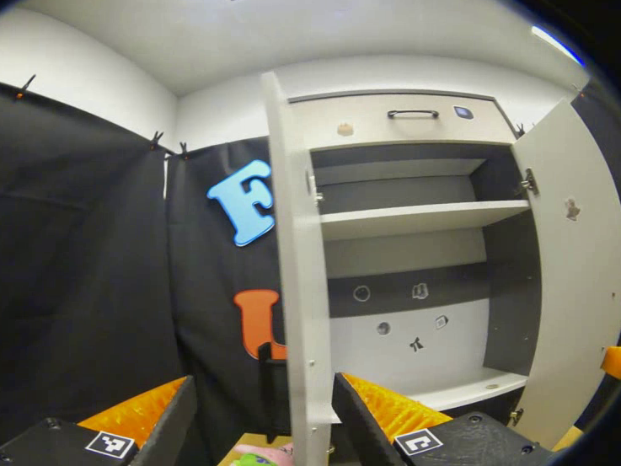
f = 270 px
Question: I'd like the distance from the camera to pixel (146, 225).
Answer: Around 34.1 inches

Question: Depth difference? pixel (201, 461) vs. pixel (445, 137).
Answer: Around 8.1 inches

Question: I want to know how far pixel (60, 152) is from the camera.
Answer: Around 20.6 inches

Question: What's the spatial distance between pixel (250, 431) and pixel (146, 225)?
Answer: Around 38.7 inches

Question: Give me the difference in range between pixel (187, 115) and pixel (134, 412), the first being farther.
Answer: Around 54.3 inches

